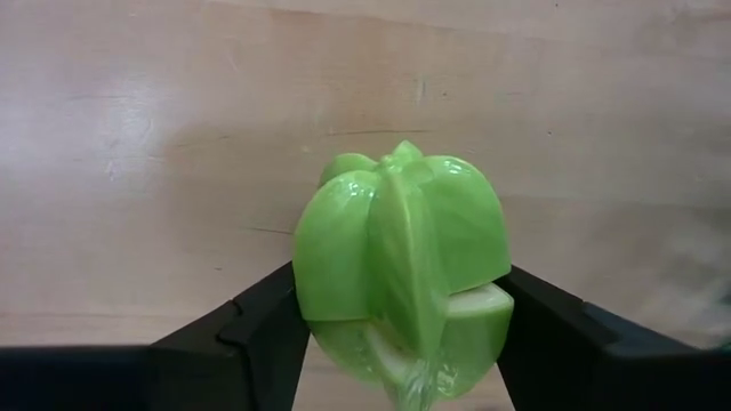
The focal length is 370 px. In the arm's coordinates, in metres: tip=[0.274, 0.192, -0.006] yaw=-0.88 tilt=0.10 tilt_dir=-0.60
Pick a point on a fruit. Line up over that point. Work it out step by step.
Fruit: at (399, 280)
Where the gripper would land: (402, 273)
Error right in the image ≈ -0.007 m
Error up in the image ≈ 0.015 m
Image right, in the arm's axes = (cos(yaw), sin(yaw)) = (cos(-0.88), sin(-0.88)) = (0.637, -0.771)
Image up, in the arm's axes = (-sin(yaw), cos(yaw)) = (0.771, 0.637)
Move = error right × image right + error up × image up = -0.007 × (0.637, -0.771) + 0.015 × (0.771, 0.637) = (0.007, 0.015) m
New position = tip + move = (0.274, 0.192) + (0.007, 0.015) = (0.281, 0.207) m
Distance to move = √(0.007² + 0.015²) = 0.017 m
Lined up before the move (within 0.02 m)? 0.017 < 0.02, so yes
